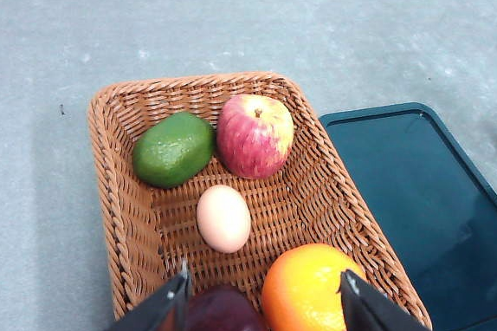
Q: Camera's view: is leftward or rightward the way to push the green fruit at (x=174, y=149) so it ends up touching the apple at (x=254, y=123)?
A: Rightward.
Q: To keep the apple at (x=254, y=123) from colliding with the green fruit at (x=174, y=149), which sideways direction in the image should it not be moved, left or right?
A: Left.
